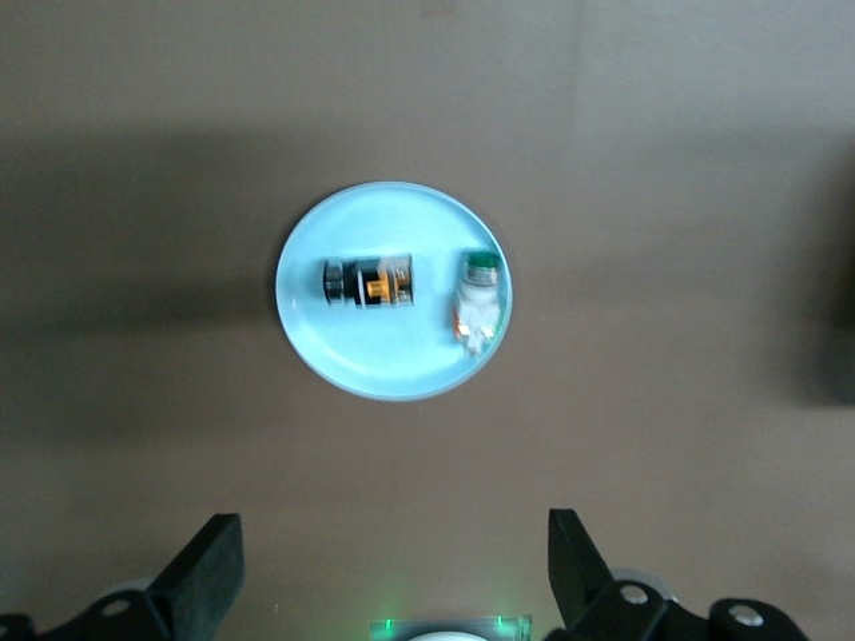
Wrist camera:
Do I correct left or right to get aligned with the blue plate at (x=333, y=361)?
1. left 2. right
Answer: 1
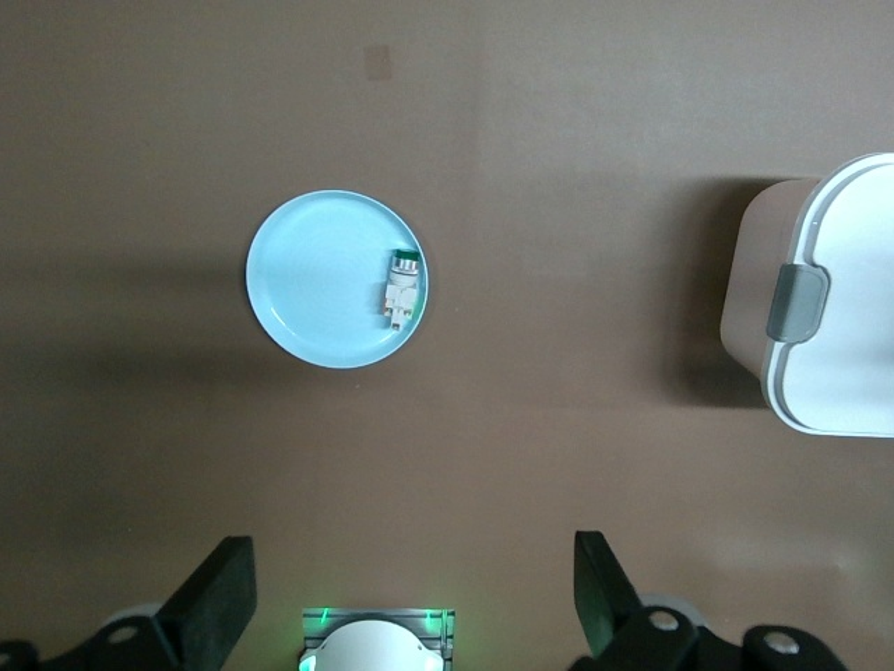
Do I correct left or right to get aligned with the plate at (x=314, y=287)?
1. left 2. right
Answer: 1
